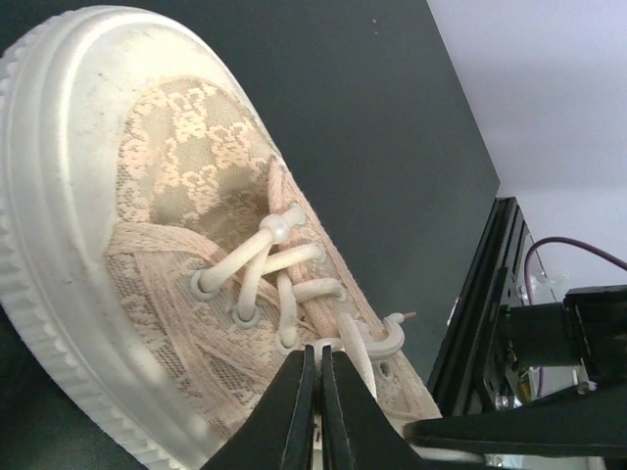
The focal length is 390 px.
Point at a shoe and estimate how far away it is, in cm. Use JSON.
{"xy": [170, 263], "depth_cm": 10.1}
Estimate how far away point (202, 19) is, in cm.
19.7
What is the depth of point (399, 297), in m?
0.28
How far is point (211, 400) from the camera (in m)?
0.10
